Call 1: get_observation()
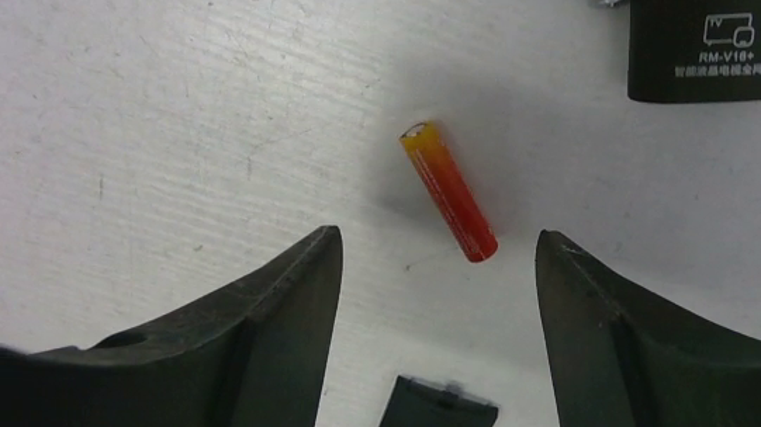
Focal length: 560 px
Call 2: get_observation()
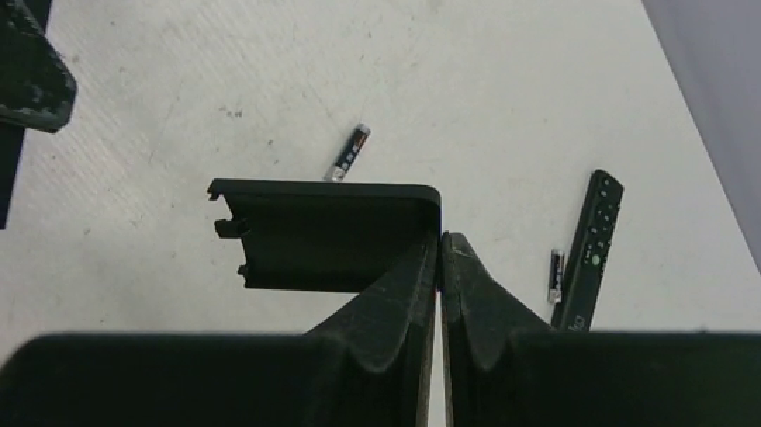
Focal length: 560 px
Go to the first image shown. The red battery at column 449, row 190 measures 1.0 cm across.
